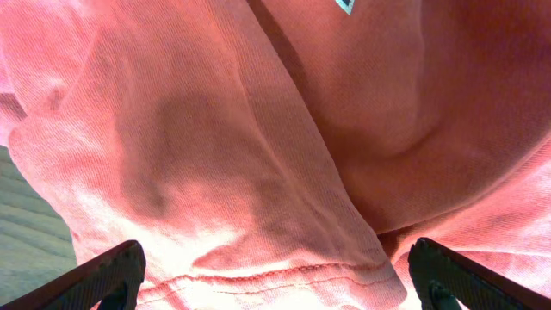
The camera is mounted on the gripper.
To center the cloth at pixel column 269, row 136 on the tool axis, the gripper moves 0.2cm left and 3.4cm up.
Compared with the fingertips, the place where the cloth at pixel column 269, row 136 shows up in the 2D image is higher.
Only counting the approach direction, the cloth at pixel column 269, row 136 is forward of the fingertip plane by 2.2cm.
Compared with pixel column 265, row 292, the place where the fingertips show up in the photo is higher.
